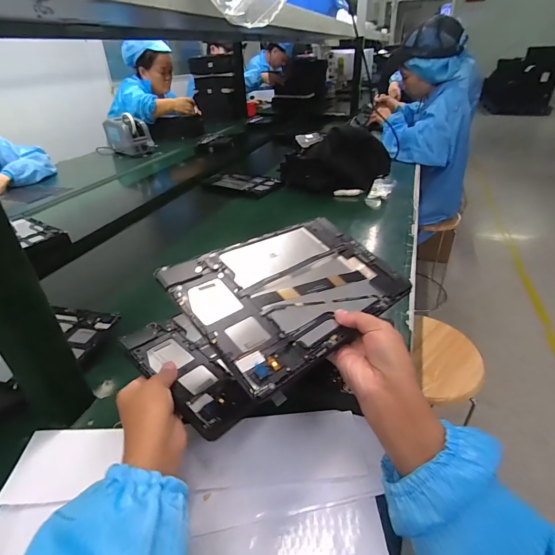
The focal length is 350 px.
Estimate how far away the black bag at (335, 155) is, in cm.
96.9
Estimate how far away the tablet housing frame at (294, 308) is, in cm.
35.2
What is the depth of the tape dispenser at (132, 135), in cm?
143.4
